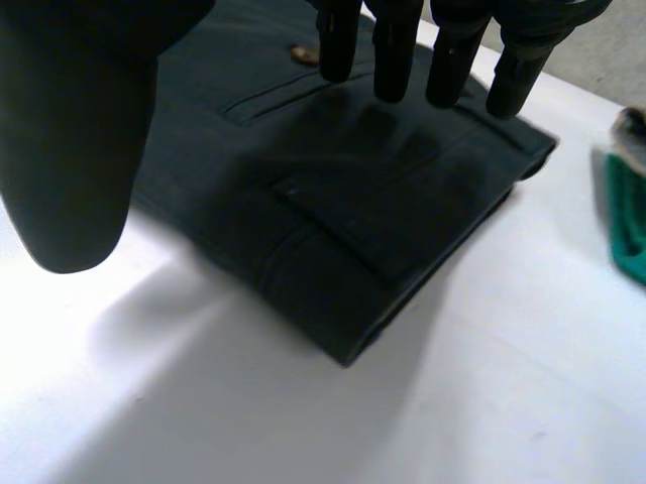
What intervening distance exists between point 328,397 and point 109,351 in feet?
0.24

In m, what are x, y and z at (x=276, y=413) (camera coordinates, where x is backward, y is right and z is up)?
(-0.125, -0.014, -0.055)

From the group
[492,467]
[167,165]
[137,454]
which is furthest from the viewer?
[167,165]

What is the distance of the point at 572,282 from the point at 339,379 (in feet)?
0.50

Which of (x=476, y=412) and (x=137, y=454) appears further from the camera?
(x=476, y=412)

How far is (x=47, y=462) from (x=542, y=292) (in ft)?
0.69

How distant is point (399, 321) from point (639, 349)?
125 mm

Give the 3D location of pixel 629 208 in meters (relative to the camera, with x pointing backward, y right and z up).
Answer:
(-0.263, 0.207, 0.020)

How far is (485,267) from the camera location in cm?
20.3

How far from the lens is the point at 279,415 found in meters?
0.12

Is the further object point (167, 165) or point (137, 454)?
point (167, 165)

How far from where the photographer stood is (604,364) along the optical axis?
0.18 m

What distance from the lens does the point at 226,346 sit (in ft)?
0.45

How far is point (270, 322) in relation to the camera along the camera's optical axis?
0.15 meters

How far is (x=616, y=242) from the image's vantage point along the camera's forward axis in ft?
0.80

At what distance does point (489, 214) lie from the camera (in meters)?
0.24

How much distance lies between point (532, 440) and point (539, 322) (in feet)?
0.20

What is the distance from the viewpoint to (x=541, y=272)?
212 mm

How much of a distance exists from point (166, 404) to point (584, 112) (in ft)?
1.76

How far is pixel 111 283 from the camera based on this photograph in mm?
142

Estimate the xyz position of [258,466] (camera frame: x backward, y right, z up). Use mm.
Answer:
(-113, -17, -65)

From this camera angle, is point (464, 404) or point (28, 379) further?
point (464, 404)

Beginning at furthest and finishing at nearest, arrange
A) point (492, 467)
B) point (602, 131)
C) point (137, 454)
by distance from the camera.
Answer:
point (602, 131)
point (492, 467)
point (137, 454)
